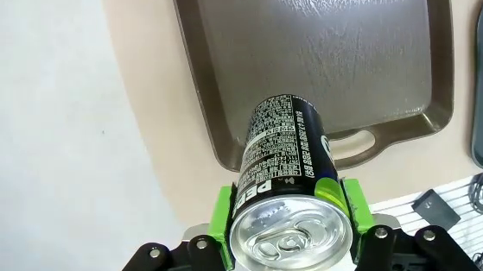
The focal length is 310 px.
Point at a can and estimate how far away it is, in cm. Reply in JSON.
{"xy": [291, 230], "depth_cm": 10.8}
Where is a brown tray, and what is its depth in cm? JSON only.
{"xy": [301, 1], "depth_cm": 31.5}
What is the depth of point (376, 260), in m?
0.092
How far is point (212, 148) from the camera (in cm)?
34.9
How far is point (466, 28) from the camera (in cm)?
32.9
